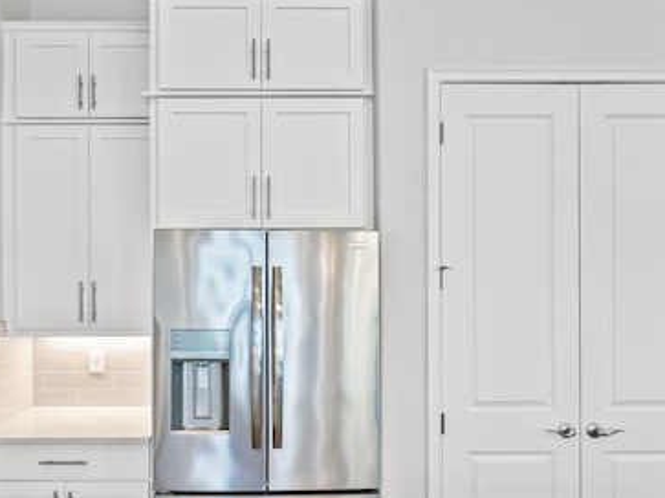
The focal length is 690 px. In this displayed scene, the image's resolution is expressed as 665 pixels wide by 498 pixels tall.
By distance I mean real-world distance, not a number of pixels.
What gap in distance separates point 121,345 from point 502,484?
196cm

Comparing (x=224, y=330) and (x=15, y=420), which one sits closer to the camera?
(x=224, y=330)

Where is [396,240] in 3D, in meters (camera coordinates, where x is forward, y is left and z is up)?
(2.89, -0.26, 0.03)

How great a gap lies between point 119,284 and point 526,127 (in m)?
1.91

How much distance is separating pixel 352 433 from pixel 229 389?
497 mm

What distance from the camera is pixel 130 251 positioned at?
3.17m

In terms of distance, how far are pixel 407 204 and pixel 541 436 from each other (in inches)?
43.5

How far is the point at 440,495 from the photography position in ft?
9.17

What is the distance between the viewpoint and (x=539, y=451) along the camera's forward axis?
2.85m

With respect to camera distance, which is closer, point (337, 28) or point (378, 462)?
point (378, 462)

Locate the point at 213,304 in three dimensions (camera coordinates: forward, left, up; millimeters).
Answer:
(2567, 453, -213)

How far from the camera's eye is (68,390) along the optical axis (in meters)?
3.43

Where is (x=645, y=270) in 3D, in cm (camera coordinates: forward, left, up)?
(296, -128, -10)

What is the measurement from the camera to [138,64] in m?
3.23

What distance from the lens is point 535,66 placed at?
3.00 meters

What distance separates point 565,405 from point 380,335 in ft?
2.77

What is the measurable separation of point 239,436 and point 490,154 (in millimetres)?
1534

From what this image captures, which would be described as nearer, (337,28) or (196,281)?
(196,281)

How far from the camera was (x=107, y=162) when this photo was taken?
10.5ft

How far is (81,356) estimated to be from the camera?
344cm

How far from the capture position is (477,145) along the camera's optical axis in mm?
2951
